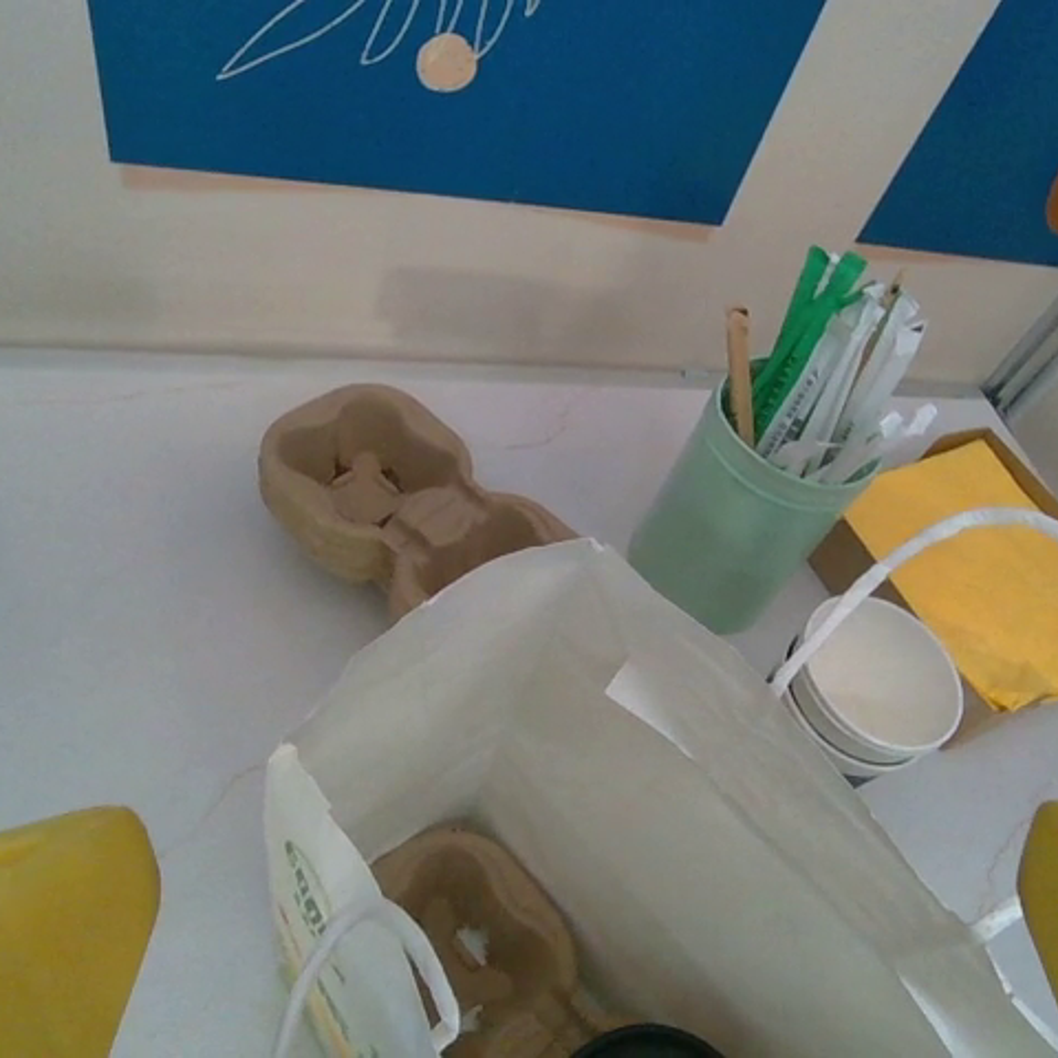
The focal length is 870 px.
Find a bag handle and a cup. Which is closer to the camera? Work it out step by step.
Bag handle: pixel (378, 909), depth ≈ 18.0 cm
Cup: pixel (730, 527), depth ≈ 50.7 cm
Depths: 18.0 < 50.7
Closer to the camera: bag handle
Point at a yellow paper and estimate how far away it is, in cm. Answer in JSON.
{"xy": [1023, 616], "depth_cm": 62.3}
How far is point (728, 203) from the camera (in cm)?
64.5
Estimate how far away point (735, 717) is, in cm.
25.2
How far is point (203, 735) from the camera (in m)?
0.451
